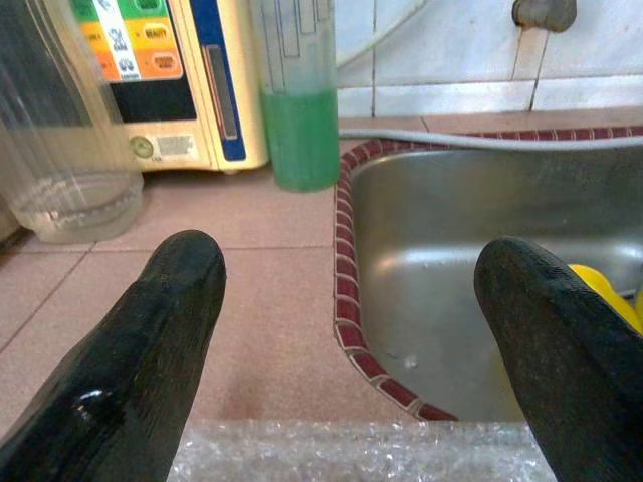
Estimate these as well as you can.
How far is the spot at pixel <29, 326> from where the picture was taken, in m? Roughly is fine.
about 0.24m
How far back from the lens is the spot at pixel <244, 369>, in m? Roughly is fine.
about 0.20m
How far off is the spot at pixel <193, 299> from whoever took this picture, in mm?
about 80mm
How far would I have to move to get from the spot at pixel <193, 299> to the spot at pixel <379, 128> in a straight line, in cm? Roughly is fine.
about 42cm
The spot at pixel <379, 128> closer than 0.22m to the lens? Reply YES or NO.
NO
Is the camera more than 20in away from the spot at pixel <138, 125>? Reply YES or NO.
NO
